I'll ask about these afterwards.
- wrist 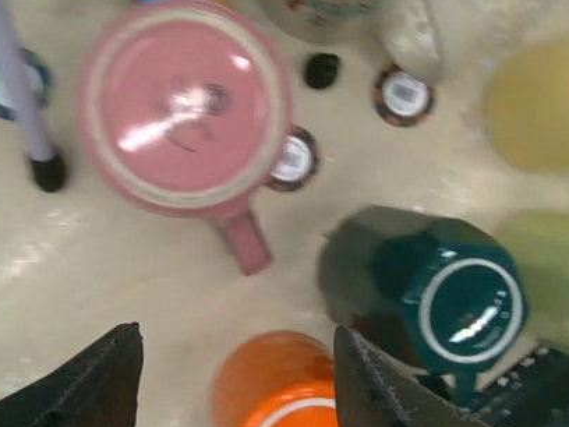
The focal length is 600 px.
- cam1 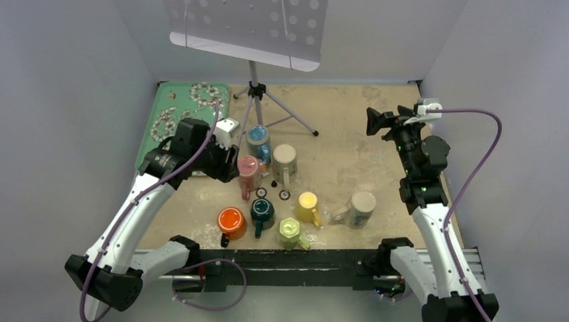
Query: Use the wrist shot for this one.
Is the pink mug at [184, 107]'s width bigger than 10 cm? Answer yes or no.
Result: No
